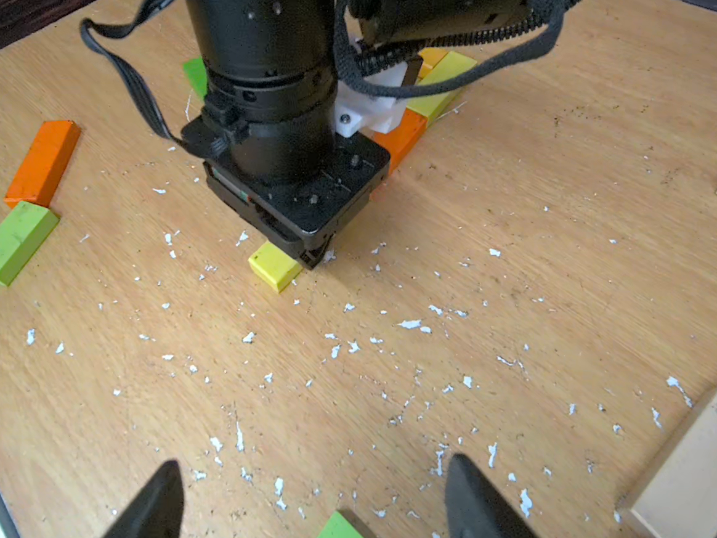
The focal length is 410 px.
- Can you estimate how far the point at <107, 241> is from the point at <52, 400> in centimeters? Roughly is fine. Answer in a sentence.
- I get 11 centimetres.
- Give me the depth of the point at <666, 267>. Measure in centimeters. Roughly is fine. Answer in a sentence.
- The depth is 31 centimetres.
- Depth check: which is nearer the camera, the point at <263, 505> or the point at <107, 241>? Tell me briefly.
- The point at <263, 505>, it seems.
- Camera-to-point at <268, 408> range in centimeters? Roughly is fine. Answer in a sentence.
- The depth is 25 centimetres.
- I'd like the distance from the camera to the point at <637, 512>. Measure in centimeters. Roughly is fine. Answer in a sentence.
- I'd estimate 23 centimetres.
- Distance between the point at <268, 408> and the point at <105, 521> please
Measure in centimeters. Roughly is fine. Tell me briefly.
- Looks like 10 centimetres.
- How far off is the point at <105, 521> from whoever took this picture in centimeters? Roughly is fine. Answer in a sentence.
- The point at <105, 521> sits about 22 centimetres away.
